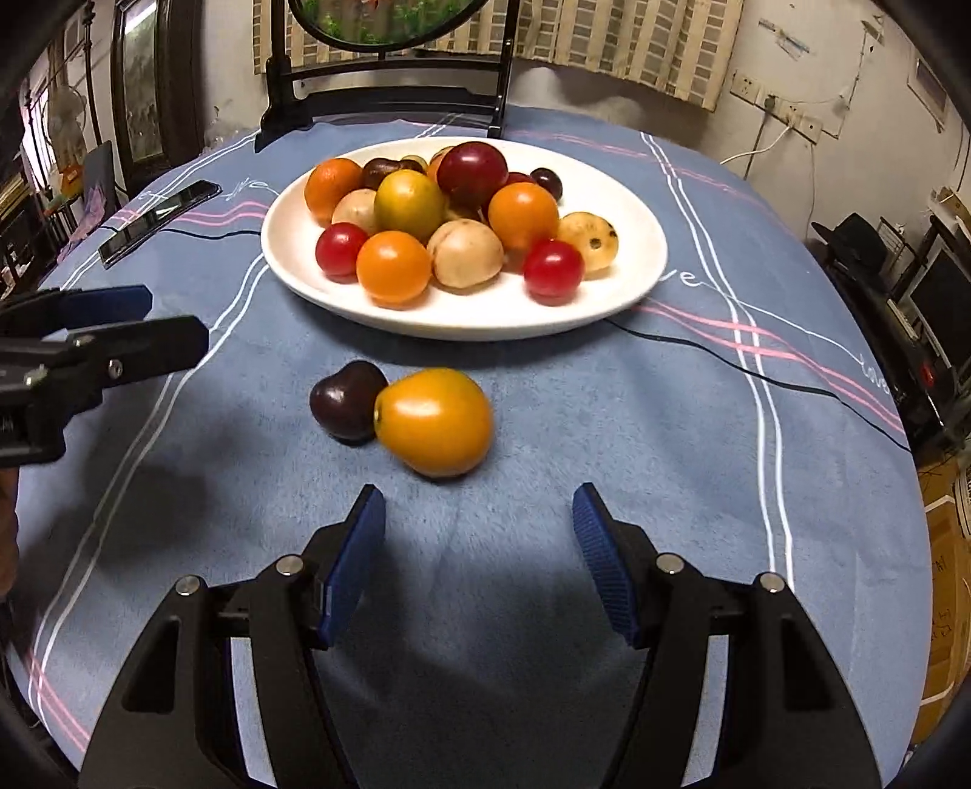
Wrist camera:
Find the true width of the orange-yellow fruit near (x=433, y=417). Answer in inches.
Approx. 1.5 inches
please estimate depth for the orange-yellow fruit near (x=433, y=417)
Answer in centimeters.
Approx. 11.4 centimeters
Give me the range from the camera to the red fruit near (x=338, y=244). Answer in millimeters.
Approx. 171 millimeters
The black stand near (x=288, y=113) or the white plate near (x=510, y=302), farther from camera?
The black stand
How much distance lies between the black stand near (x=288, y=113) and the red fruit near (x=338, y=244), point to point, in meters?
Approx. 0.478 meters
